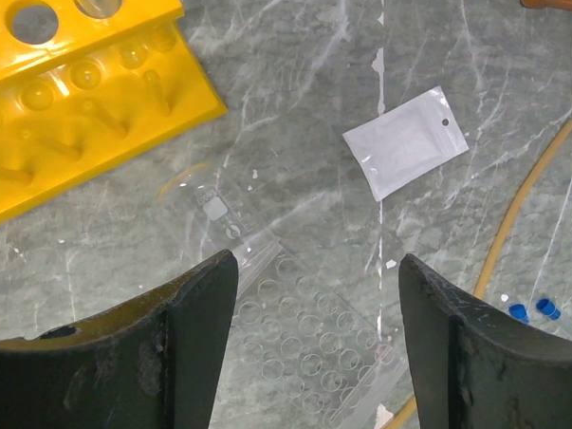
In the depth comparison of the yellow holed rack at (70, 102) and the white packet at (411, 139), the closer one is the yellow holed rack.
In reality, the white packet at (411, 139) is 5.7 centimeters wide.
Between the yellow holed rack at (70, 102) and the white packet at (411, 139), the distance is 24.3 centimeters.
